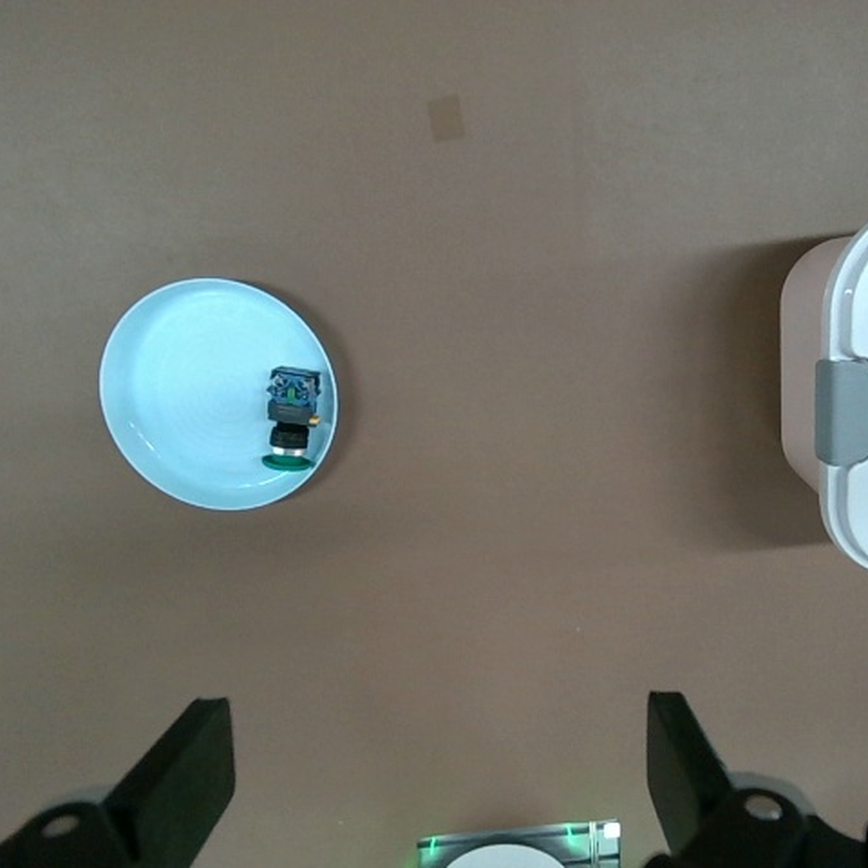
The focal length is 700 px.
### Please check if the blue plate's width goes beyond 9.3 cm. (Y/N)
Y

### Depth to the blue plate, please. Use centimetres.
55.4 cm

